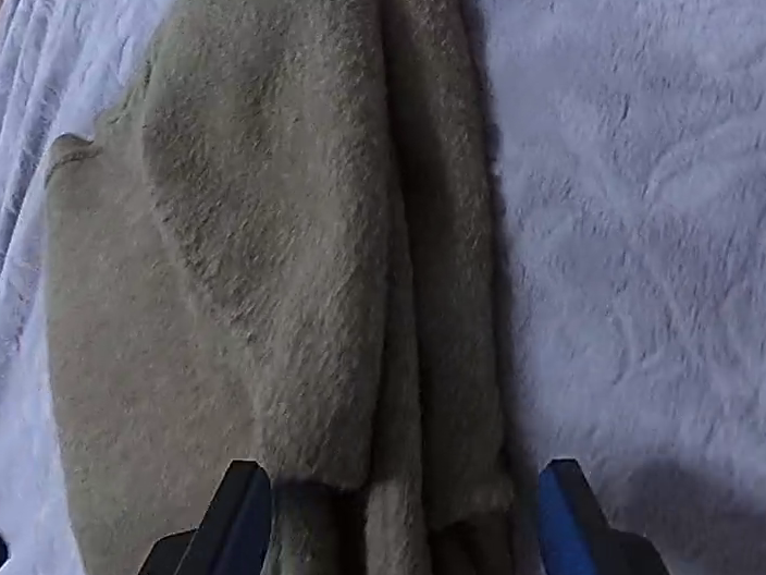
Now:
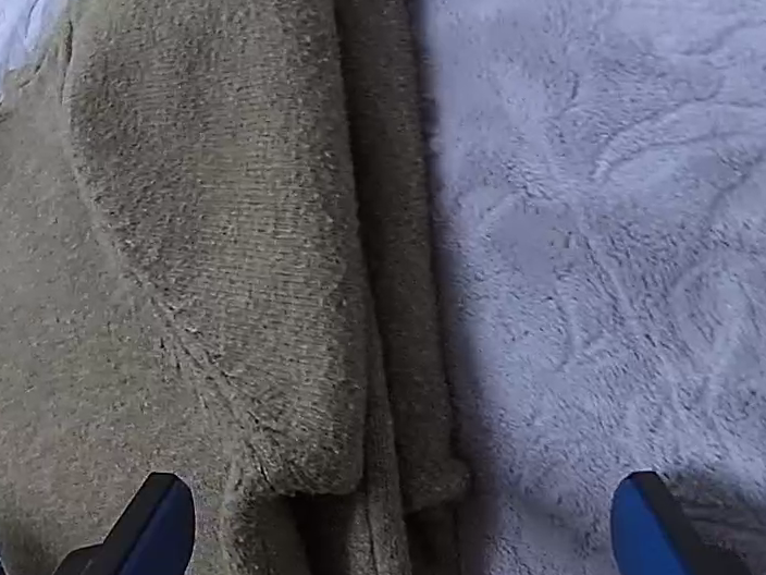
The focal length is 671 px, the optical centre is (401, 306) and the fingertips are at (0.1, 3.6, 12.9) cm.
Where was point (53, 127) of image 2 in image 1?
[136, 160]
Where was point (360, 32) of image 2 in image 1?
[418, 63]
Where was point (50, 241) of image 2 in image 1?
[134, 262]
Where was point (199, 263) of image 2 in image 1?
[256, 277]
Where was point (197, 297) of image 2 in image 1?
[254, 307]
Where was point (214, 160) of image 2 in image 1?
[277, 185]
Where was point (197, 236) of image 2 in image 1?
[255, 252]
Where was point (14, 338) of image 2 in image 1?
[99, 351]
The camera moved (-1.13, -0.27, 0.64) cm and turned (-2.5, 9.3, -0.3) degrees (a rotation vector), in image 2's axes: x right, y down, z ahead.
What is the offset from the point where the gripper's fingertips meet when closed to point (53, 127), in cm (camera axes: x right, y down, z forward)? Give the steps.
Same point in image 1: (136, 160)
Lens distortion: too large to triangulate
Depth by eye ≈ 23.2 cm
Right of the camera ≈ -13.7 cm
Down from the camera ≈ -7.0 cm
Offset = (right, down, depth) - fingertips = (-13.7, -7.0, 23.2) - (0.1, 3.6, 12.9) = (-13.8, -10.6, 10.3) cm
Would the fingertips close on that exact spot? no
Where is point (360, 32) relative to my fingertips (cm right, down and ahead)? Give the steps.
Same point in image 1: (418, 63)
Lens distortion: too large to triangulate
Depth by eye ≈ 17.4 cm
Right of the camera ≈ -1.1 cm
Down from the camera ≈ -7.6 cm
Offset = (right, down, depth) - fingertips = (-1.1, -7.6, 17.4) - (0.1, 3.6, 12.9) = (-1.2, -11.2, 4.5) cm
Would the fingertips close on that exact spot? no
